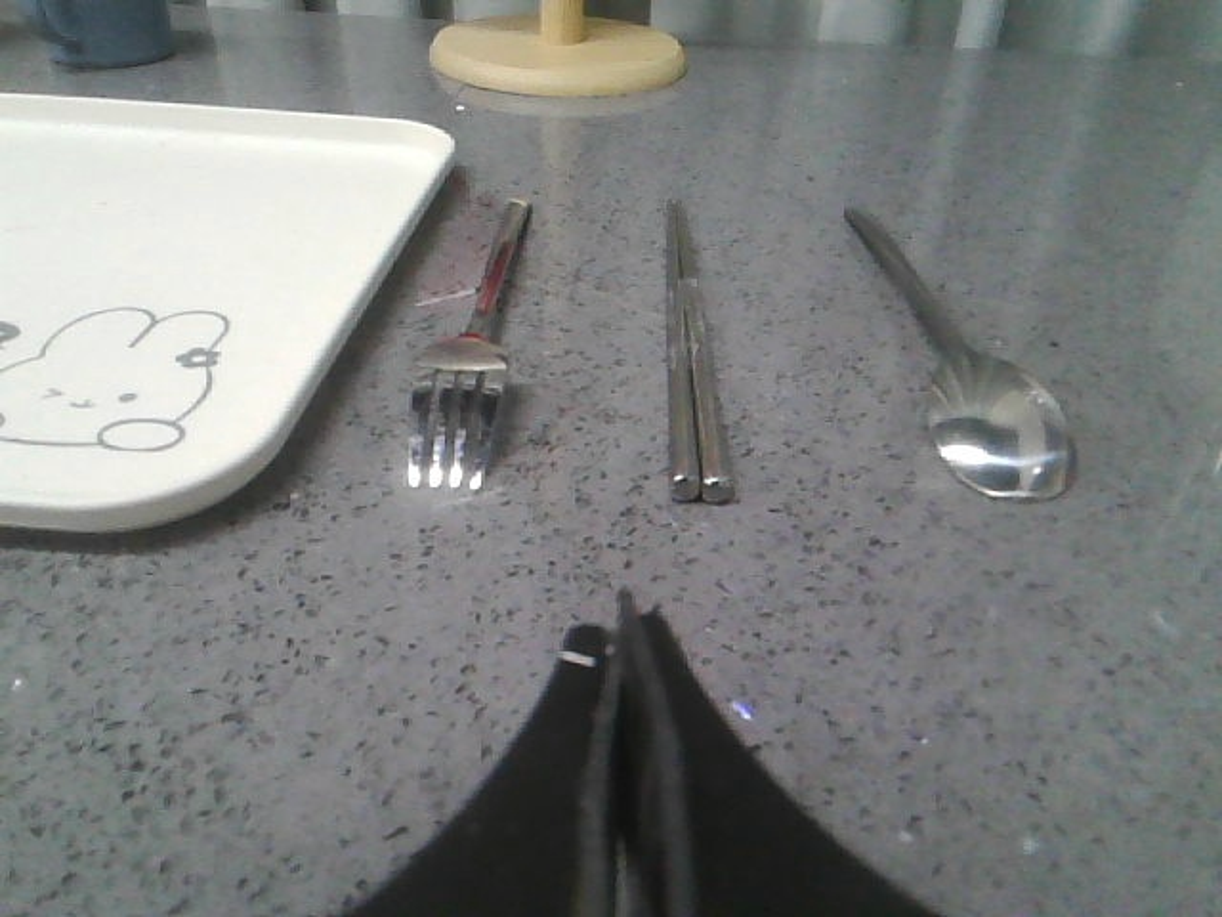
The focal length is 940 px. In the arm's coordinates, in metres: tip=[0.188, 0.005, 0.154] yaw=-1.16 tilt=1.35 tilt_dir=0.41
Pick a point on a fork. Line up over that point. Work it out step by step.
Fork: at (470, 363)
Going straight down, the gripper lands at: (633, 907)
Gap right in the picture ≈ -0.039 m
Gap up in the picture ≈ 0.133 m
Picture right, in the arm's axes = (cos(yaw), sin(yaw)) = (cos(-1.16), sin(-1.16)) = (0.399, -0.917)
Picture up, in the arm's axes = (-sin(yaw), cos(yaw)) = (0.917, 0.399)
Move = gap right × picture right + gap up × picture up = -0.039 × (0.399, -0.917) + 0.133 × (0.917, 0.399) = (0.106, 0.089) m
Target = tip + move = (0.188, 0.005) + (0.106, 0.089) = (0.294, 0.094) m
Distance to move = √(0.106² + 0.089²) = 0.138 m
Lined up already (within 0.02 m)? 0.138 ≥ 0.02, so no
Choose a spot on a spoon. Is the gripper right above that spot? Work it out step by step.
Spoon: at (974, 375)
Going straight down, the gripper lands at: (633, 907)
Gap right in the picture ≈ 0.101 m
Gap up in the picture ≈ 0.158 m
Picture right, in the arm's axes = (cos(yaw), sin(yaw)) = (cos(-1.16), sin(-1.16)) = (0.399, -0.917)
Picture up, in the arm's axes = (-sin(yaw), cos(yaw)) = (0.917, 0.399)
Move = gap right × picture right + gap up × picture up = 0.101 × (0.399, -0.917) + 0.158 × (0.917, 0.399) = (0.185, -0.030) m
Target = tip + move = (0.188, 0.005) + (0.185, -0.030) = (0.373, -0.025) m
Distance to move = √(0.185² + (-0.030)²) = 0.187 m
Lined up (within 0.02 m)? 0.187 ≥ 0.02, so no
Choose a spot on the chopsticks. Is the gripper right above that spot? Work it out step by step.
Chopsticks: at (692, 363)
Going straight down, the gripper lands at: (633, 907)
Gap right in the picture ≈ 0.020 m
Gap up in the picture ≈ 0.156 m
Picture right, in the arm's axes = (cos(yaw), sin(yaw)) = (cos(-1.16), sin(-1.16)) = (0.399, -0.917)
Picture up, in the arm's axes = (-sin(yaw), cos(yaw)) = (0.917, 0.399)
Move = gap right × picture right + gap up × picture up = 0.020 × (0.399, -0.917) + 0.156 × (0.917, 0.399) = (0.151, 0.044) m
Target = tip + move = (0.188, 0.005) + (0.151, 0.044) = (0.339, 0.049) m
Distance to move = √(0.151² + 0.044²) = 0.157 m
Lined up (within 0.02 m)? 0.157 ≥ 0.02, so no
